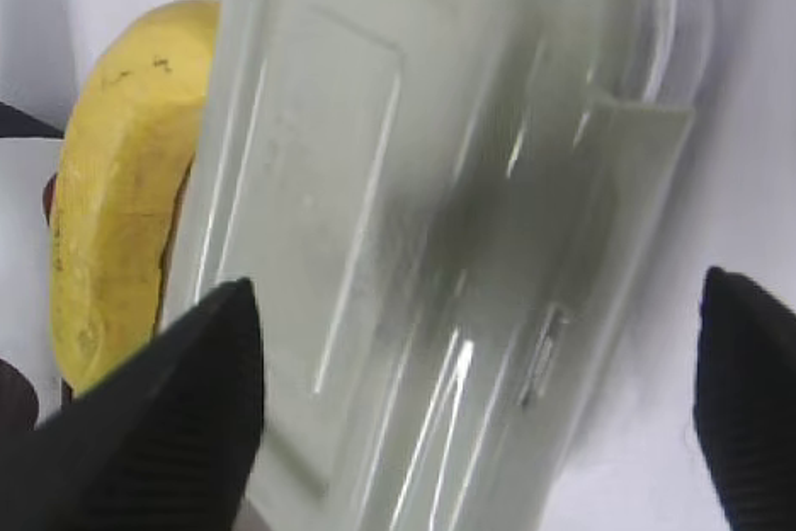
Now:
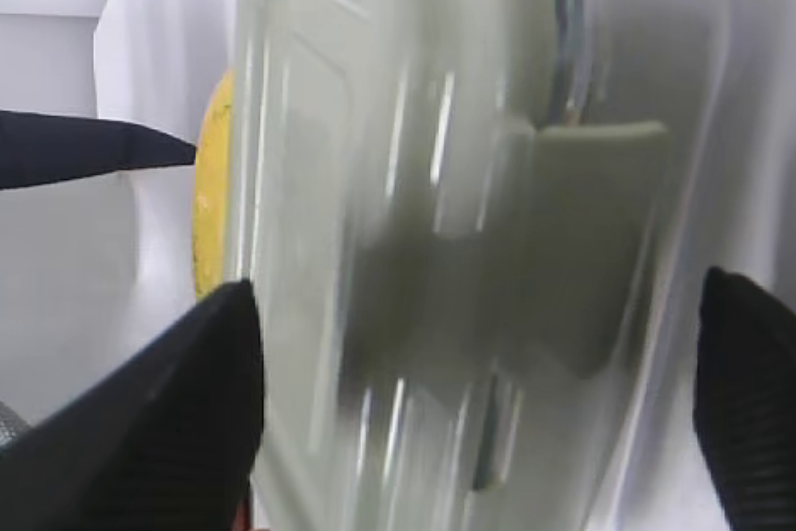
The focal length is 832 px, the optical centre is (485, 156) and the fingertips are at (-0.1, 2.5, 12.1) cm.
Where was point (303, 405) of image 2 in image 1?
[311, 354]
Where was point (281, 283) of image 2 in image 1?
[277, 240]
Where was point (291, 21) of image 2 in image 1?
out of view
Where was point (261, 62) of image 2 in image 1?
[263, 30]
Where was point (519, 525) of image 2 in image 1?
[534, 444]
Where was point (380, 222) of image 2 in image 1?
[448, 178]
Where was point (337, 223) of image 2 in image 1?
[380, 182]
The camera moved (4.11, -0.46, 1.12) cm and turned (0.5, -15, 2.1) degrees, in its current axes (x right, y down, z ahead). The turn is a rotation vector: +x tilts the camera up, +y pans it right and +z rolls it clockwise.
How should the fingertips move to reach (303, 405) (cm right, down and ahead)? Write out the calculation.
In image 1: (311, 354)
Lens distortion: small
Without the rotation = (311, 354) rotated by (-0.5, 15, -2.1) degrees = (539, 360)
Disparity in x = 539 - 303 = 236 px
Pixels from centre = 539 - 485 = 54 px
Depth = (focal length * move right - pixels from centre * move ahead) / disparity = (832 * 4.11 - 54 * 1.12) / 236 = (3419.52 - 60.48) / 236 = 3359.04 / 236 = 14.2 cm
Right of the camera = (x - centre x) * depth / focal length = (303 - 485) * 14.2 / 832 = -3.1 cm
Down from the camera = (y - centre y) * depth / focal length = (405 - 156) * 14.2 / 832 = 4.2 cm
Offset = (right, down, depth) - fingertips = (-3.1, 4.2, 14.2) - (-0.1, 2.5, 12.1) = (-3.0, 1.7, 2.1) cm
Would the fingertips close on that exact spot? no
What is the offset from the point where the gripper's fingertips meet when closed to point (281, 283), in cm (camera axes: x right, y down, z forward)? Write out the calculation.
In image 1: (277, 240)
Lens distortion: small
Without the rotation = (277, 240) rotated by (-0.5, 15, -2.1) degrees = (502, 248)
Disparity in x = 502 - 281 = 221 px
Pixels from centre = 502 - 485 = 17 px
Depth = (focal length * move right - pixels from centre * move ahead) / disparity = (832 * 4.11 - 17 * 1.12) / 221 = (3419.52 - 19.04) / 221 = 3400.48 / 221 = 15.4 cm
Right of the camera = (x - centre x) * depth / focal length = (281 - 485) * 15.4 / 832 = -3.8 cm
Down from the camera = (y - centre y) * depth / focal length = (283 - 156) * 15.4 / 832 = 2.4 cm
Offset = (right, down, depth) - fingertips = (-3.8, 2.4, 15.4) - (-0.1, 2.5, 12.1) = (-3.7, -0.1, 3.3) cm
Would the fingertips close on that exact spot? no
